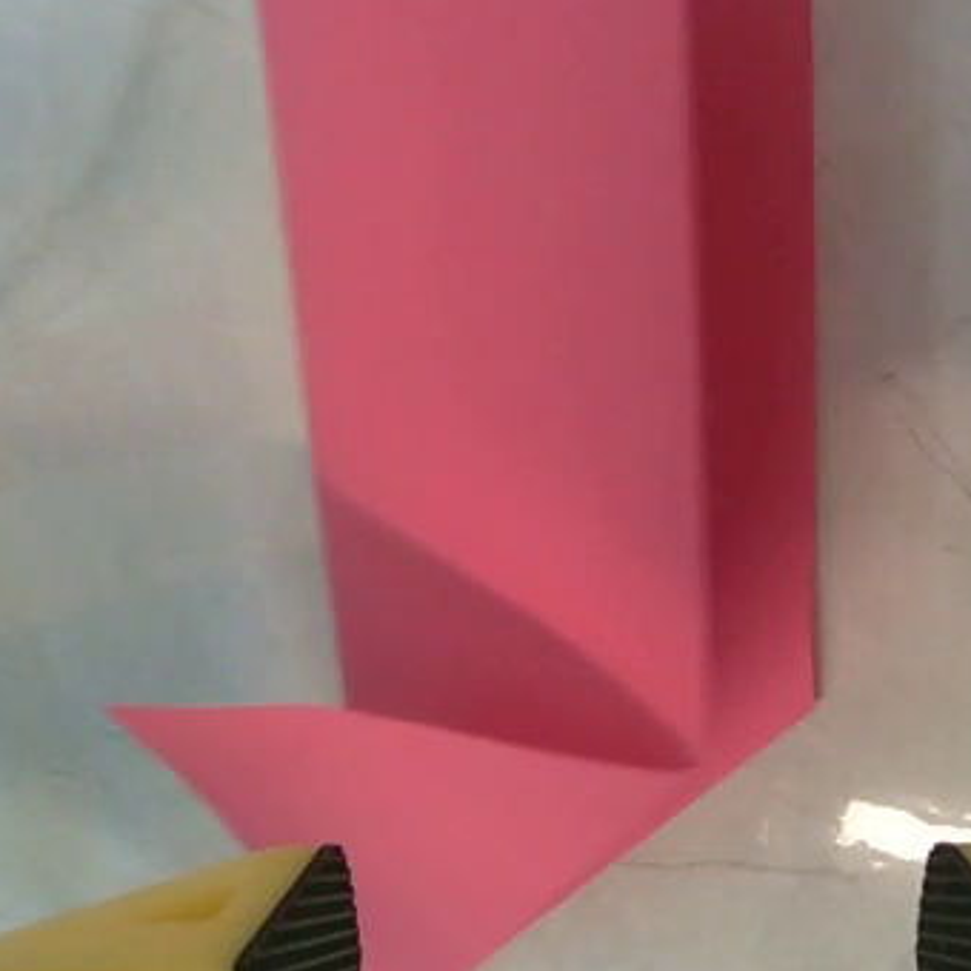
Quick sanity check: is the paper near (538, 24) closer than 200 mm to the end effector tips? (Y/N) Y
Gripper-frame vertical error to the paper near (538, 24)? up: 62 mm
